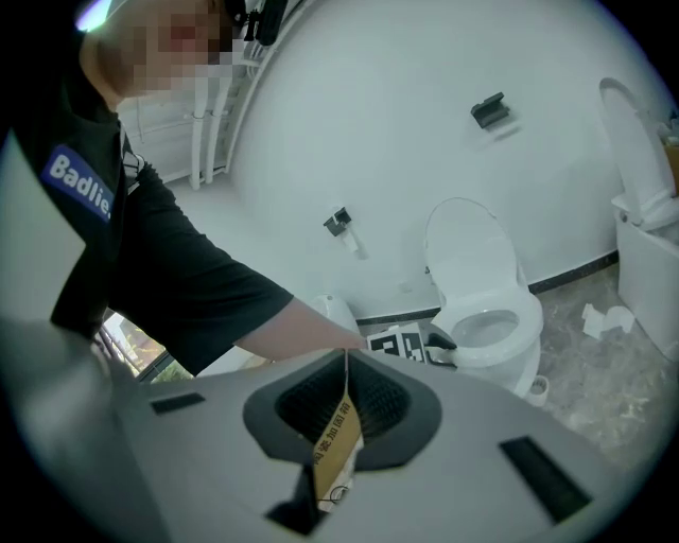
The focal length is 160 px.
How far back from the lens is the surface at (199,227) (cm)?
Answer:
133.3 cm
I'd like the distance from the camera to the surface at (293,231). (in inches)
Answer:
58.3 in
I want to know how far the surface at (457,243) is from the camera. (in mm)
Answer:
559 mm
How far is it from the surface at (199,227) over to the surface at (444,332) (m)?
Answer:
2.109 m
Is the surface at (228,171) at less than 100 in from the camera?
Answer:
yes
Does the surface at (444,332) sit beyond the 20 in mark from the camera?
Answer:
no
